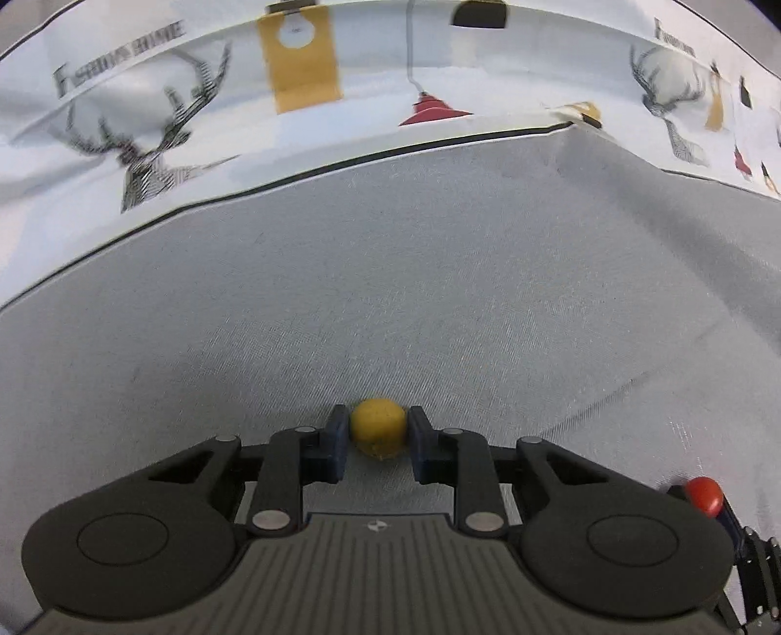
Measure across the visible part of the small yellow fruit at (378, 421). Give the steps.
Actual span ≈ 2.5 cm
Edges: (378, 398), (378, 458)
Apparent span = 458 - 398 = 60 px
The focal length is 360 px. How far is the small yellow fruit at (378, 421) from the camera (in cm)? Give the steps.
Distance from the camera = focal length * actual span / apparent span = 360 * 2.5 / 60 = 15.0 cm
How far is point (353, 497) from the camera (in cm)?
14.9
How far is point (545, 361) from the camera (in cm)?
18.1
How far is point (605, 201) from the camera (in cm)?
23.2
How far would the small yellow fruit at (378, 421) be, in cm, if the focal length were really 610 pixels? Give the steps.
Distance from the camera = focal length * actual span / apparent span = 610 * 2.5 / 60 = 25.4 cm
